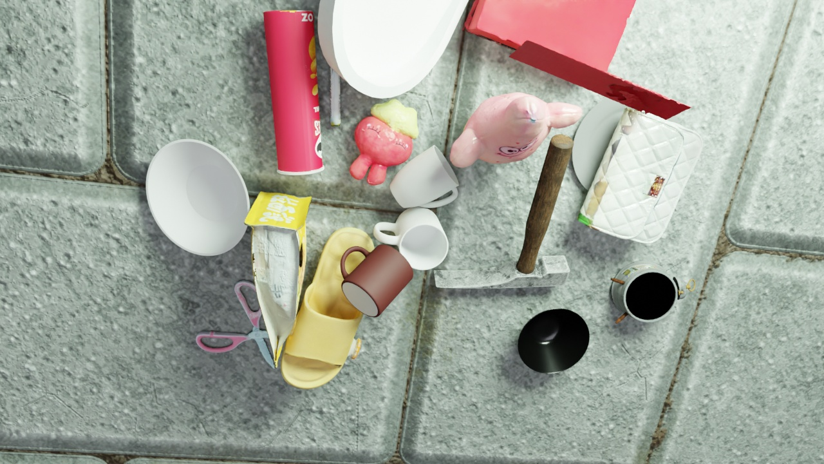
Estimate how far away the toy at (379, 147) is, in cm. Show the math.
Edge pixels: (379, 103), (379, 184)
Actual span across the view ≈ 12.2 cm
Span in the image = 184 - 103 = 81 px
Focal length ≈ 590 px
Distance from the camera = focal length · actual span / span in the image = 590 · 12.2 / 81 = 88.9 cm
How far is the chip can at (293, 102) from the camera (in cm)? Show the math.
Edge pixels: (288, 10), (298, 174)
Actual span across the view ≈ 23.4 cm
Span in the image = √((298 - 288)² + (174 - 10)²) = 164 px
Distance from the camera = focal length · actual span / span in the image = 590 · 23.4 / 164 = 84.2 cm
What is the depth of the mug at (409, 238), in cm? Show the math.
Edge pixels: (377, 240), (434, 213)
Actual span across the view ≈ 9.8 cm
Span in the image = √((434 - 377)² + (240 - 213)²) = 63 px
Distance from the camera = focal length · actual span / span in the image = 590 · 9.8 / 63 = 91.8 cm
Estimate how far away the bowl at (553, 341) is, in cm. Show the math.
Edge pixels: (517, 339), (589, 339)
Actual span across the view ≈ 12.4 cm
Span in the image = 589 - 517 = 72 px
Distance from the camera = focal length · actual span / span in the image = 590 · 12.4 / 72 = 101.6 cm
